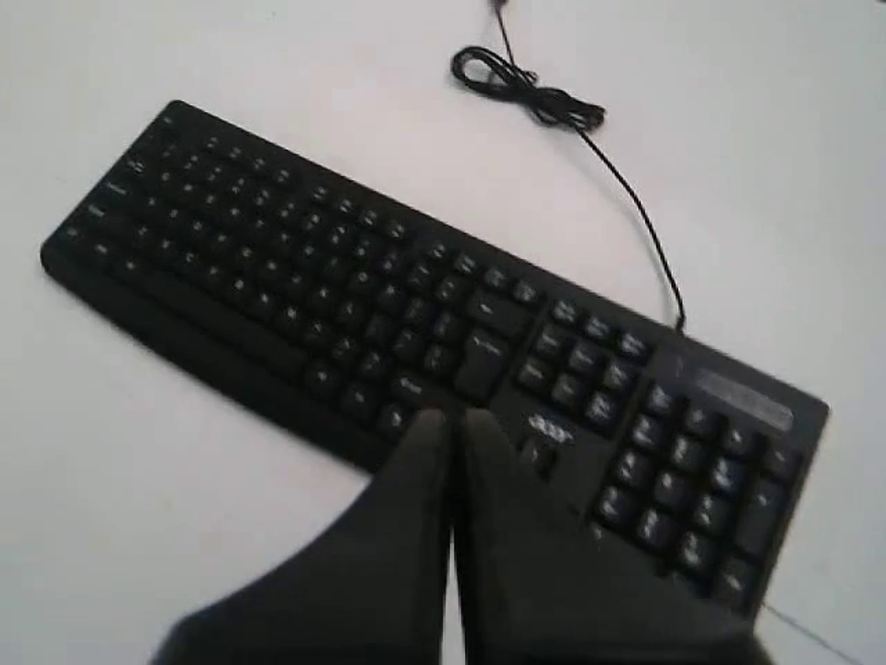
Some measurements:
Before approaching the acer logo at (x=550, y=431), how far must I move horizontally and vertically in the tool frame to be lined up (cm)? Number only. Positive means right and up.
5.5, -10.6
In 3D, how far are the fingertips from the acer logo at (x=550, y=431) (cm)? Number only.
23.1
